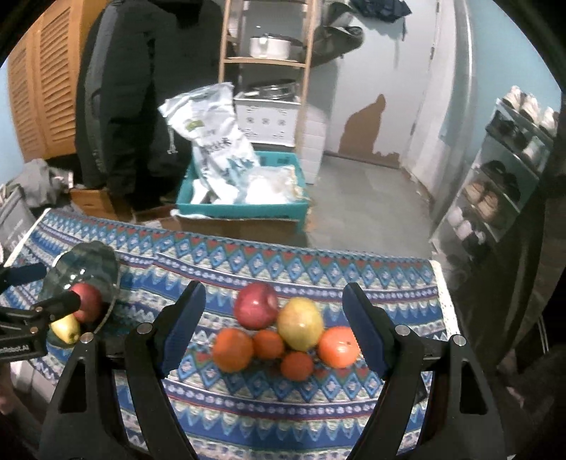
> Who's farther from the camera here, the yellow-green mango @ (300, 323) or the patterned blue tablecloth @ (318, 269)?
patterned blue tablecloth
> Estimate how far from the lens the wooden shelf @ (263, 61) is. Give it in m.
0.574
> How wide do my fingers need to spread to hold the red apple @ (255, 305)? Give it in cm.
6.6
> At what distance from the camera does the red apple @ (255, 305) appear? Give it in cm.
29.1
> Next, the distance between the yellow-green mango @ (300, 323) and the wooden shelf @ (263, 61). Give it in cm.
75.5
